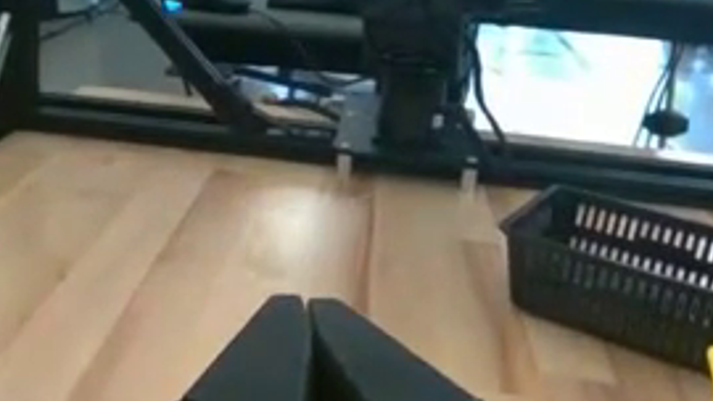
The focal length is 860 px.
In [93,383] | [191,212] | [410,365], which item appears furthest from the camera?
[191,212]

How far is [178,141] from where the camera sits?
2.503ft

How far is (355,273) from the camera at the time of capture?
56.4 cm

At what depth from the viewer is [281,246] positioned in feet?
1.918

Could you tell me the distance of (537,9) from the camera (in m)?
0.593

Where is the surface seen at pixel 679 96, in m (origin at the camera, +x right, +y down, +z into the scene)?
(0.528, -0.174, 1.499)

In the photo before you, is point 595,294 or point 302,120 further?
point 302,120

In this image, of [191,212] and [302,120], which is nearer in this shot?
[191,212]

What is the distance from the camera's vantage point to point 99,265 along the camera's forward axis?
0.523 metres

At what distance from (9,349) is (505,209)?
0.419m

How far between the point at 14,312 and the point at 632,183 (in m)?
0.530

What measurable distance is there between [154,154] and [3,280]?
0.879 ft

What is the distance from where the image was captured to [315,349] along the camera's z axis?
0.292ft

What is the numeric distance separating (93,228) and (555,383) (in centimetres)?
31.3

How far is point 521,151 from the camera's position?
812mm

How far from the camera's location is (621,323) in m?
0.505

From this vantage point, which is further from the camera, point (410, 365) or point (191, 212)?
point (191, 212)

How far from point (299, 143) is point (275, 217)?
142 millimetres

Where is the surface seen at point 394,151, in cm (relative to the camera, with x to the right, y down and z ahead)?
(3.0, -4.3, 75.1)

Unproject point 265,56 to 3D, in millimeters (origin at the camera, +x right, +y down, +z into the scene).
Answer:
(-116, -179, 1058)

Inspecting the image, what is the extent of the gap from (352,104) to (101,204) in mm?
305

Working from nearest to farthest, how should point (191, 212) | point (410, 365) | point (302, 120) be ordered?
point (410, 365)
point (191, 212)
point (302, 120)

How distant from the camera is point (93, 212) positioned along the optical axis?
23.74 inches
